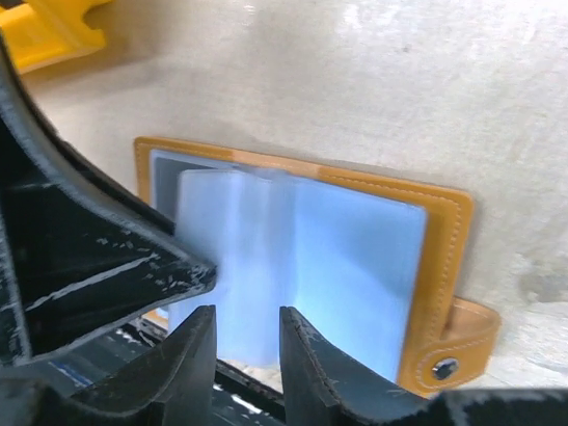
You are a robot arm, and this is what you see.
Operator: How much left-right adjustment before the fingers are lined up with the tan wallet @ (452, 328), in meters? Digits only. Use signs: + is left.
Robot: -0.08
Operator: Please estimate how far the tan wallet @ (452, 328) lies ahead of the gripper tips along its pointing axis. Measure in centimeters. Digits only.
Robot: 1
